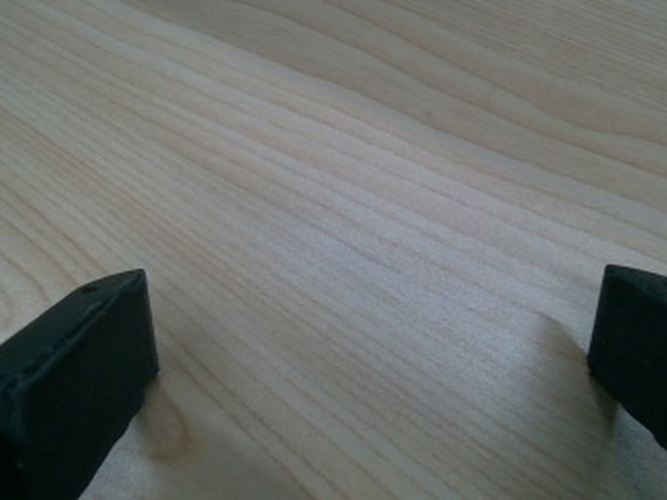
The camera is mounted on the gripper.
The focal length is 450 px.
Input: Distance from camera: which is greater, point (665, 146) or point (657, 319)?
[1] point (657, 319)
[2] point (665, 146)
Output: [2] point (665, 146)
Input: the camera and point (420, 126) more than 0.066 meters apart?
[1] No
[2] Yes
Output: [2] Yes
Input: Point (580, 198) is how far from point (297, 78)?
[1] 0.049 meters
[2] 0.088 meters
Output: [2] 0.088 meters
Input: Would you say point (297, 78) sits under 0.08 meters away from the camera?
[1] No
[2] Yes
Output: [1] No
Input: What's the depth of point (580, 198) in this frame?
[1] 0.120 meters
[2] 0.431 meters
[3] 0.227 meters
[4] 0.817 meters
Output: [1] 0.120 meters
